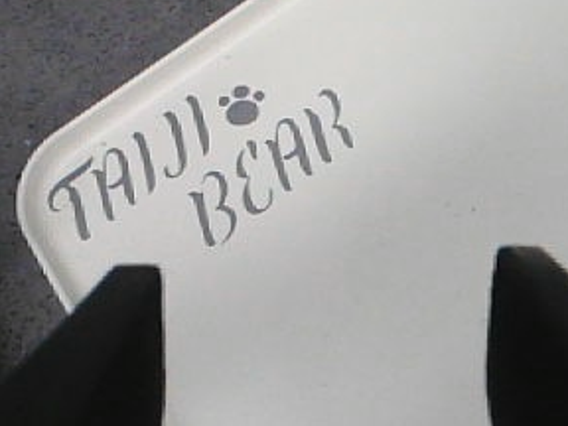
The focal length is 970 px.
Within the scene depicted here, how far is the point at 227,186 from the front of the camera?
1.423 ft

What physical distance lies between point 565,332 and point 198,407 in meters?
0.329

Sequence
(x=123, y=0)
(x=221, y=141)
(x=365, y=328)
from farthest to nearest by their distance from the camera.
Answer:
(x=123, y=0)
(x=221, y=141)
(x=365, y=328)

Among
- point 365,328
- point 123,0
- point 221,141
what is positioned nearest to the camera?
point 365,328

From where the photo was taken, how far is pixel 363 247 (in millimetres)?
416

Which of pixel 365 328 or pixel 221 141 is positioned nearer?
pixel 365 328

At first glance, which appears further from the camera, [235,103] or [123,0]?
[123,0]

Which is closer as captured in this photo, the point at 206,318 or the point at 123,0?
the point at 206,318

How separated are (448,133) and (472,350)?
9.2 cm

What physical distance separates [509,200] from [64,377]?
0.339 meters

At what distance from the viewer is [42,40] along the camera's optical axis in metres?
0.476

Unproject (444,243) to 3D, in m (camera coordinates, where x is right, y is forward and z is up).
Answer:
(0.067, 0.410, -0.013)

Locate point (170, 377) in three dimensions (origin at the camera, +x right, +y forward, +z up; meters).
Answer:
(-0.046, 0.418, -0.067)

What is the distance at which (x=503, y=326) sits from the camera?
0.371ft

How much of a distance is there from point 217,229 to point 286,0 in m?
0.112

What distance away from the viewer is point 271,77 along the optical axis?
0.442m

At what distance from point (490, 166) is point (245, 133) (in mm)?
109

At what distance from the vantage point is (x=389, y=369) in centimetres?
40.2

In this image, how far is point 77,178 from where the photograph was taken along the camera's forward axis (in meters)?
0.448

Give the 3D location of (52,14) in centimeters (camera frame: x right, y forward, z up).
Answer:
(-11.5, 47.9, 9.8)

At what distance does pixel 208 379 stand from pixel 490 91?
17.0cm

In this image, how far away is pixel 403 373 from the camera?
400 millimetres

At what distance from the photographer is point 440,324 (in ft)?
1.319
